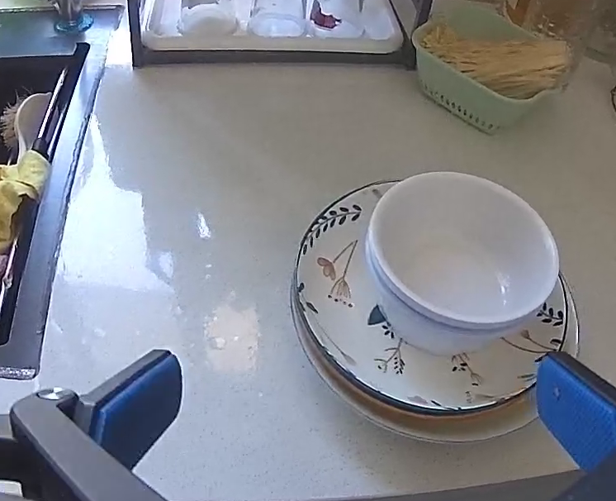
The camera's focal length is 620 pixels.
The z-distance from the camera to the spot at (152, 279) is 44.4 cm.
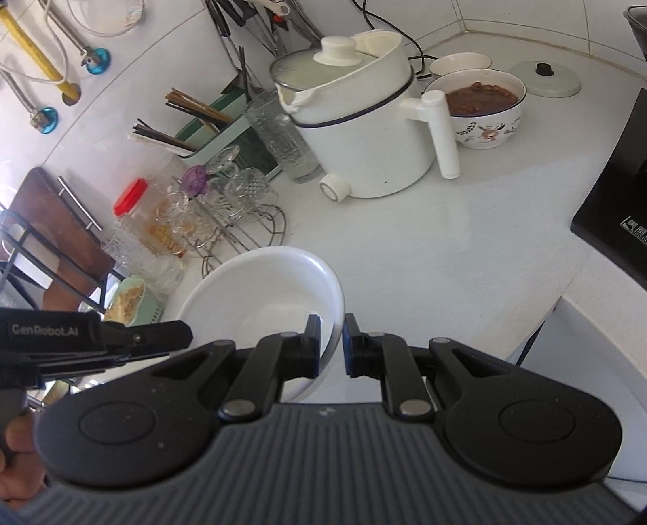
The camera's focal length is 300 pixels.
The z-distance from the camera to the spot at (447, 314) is 26.8 cm.
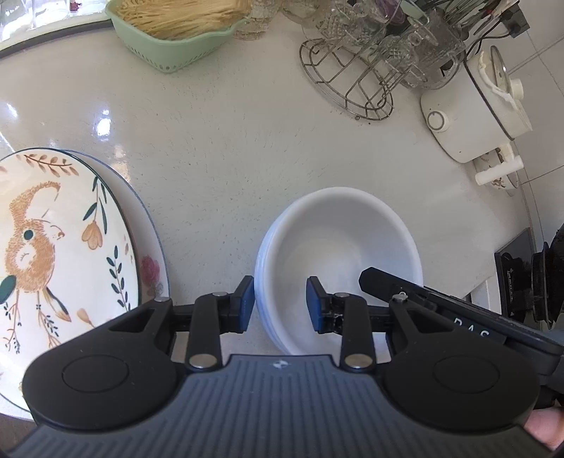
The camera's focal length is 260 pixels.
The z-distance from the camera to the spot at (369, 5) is 23.4 cm.
